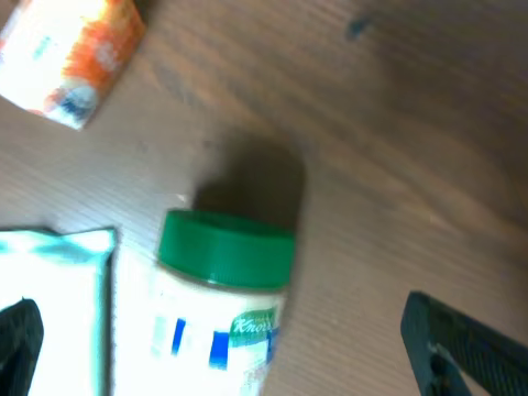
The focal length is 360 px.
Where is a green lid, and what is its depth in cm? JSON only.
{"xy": [224, 249], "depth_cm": 15.2}
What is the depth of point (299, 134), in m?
0.214
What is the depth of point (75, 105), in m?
0.187
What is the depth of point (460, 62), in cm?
21.0
